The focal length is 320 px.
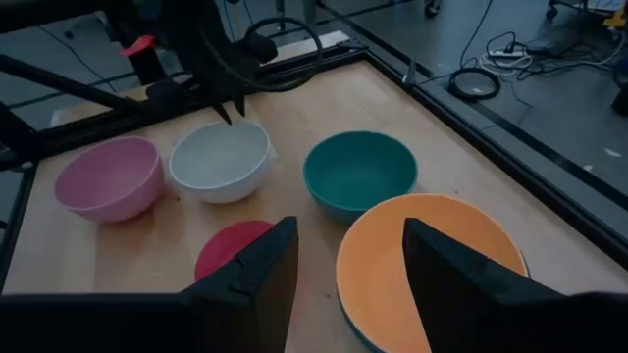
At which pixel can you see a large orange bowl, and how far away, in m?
(378, 261), 0.356 m

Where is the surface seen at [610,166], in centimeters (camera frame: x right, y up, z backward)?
(127.5, 4.5, -137.9)

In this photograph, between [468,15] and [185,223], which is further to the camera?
[468,15]

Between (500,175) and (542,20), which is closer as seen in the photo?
(500,175)

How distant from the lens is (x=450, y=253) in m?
0.077

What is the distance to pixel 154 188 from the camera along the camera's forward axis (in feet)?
1.568

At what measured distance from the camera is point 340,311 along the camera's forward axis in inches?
14.52

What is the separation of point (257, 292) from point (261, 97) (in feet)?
2.242

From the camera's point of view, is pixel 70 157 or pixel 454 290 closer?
pixel 454 290

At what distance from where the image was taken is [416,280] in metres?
0.091

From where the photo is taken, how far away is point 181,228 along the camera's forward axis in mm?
473

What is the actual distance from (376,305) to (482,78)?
6.670 ft

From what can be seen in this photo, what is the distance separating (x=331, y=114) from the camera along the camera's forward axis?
639mm

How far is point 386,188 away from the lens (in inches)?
18.48

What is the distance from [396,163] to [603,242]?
0.269 m

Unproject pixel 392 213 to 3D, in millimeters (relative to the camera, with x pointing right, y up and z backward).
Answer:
(83, -40, -351)

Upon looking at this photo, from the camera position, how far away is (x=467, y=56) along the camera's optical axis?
7.195ft

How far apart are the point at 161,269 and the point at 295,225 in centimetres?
40.1
